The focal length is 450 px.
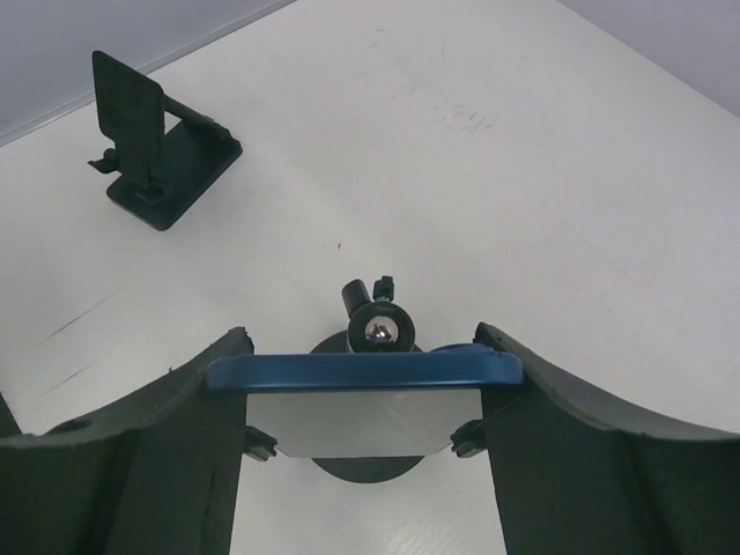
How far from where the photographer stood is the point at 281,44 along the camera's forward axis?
50.4cm

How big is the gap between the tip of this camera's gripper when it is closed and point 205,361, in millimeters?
59

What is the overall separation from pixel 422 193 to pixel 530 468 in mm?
371

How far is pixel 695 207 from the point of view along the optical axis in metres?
0.430

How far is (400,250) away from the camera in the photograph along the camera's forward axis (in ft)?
1.300

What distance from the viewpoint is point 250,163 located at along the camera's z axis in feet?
1.411

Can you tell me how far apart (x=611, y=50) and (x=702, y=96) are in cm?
11.2

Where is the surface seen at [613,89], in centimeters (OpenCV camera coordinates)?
(26.7, -21.4, 49.3)

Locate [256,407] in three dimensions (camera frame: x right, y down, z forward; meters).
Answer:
(-0.026, 0.028, 0.101)

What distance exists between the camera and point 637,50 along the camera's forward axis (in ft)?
1.710

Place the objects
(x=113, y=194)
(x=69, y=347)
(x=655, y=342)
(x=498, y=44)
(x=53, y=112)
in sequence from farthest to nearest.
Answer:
(x=498, y=44), (x=53, y=112), (x=113, y=194), (x=655, y=342), (x=69, y=347)

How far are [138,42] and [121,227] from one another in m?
0.270

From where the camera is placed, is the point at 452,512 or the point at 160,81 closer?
the point at 452,512

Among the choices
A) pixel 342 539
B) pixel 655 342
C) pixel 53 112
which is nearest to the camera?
pixel 342 539

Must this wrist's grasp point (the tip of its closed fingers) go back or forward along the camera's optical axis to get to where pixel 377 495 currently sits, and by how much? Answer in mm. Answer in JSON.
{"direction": "forward", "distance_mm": 164}

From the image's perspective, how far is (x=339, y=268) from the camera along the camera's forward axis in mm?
387

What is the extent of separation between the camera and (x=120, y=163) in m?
0.372

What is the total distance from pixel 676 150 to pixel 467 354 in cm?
49.1

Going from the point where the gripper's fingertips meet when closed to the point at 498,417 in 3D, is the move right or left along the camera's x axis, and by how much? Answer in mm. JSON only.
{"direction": "right", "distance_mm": 26}

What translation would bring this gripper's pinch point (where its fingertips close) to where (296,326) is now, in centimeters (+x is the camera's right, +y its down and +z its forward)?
(-5.9, 1.7, 21.3)

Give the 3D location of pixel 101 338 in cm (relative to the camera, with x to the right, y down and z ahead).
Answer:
(-21.2, 4.3, 35.2)

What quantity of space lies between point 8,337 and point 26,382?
0.043 metres

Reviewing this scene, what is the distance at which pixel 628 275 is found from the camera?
0.395 metres

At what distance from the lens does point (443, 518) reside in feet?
1.013

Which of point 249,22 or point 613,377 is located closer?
point 613,377

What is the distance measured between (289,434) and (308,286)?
0.828 feet

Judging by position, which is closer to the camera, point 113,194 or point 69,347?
point 69,347
